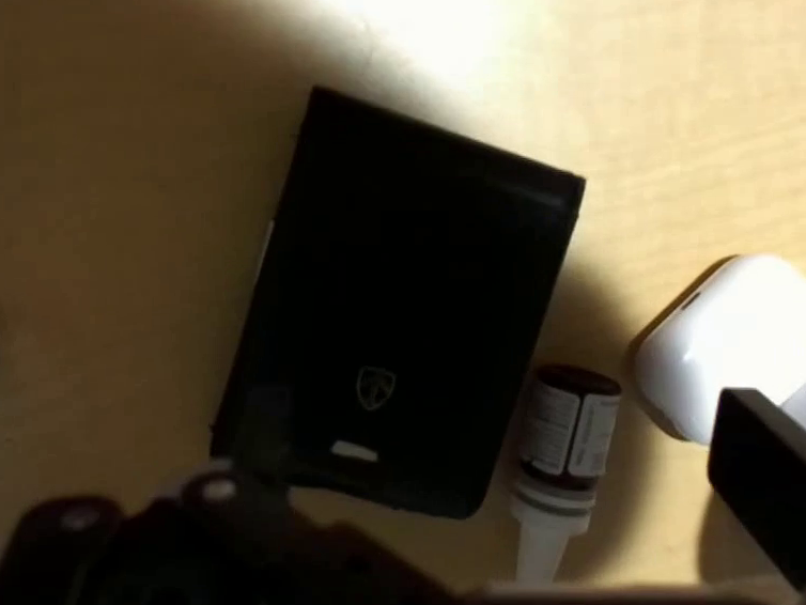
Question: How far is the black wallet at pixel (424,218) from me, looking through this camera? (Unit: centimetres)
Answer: Roughly 22.0 centimetres from the viewpoint.

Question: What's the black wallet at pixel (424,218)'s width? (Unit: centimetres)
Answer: 8.3 centimetres, roughly.

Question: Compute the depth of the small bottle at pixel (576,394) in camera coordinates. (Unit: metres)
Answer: The depth is 0.238 metres.

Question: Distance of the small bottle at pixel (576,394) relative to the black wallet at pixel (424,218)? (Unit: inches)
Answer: It's about 2.8 inches.

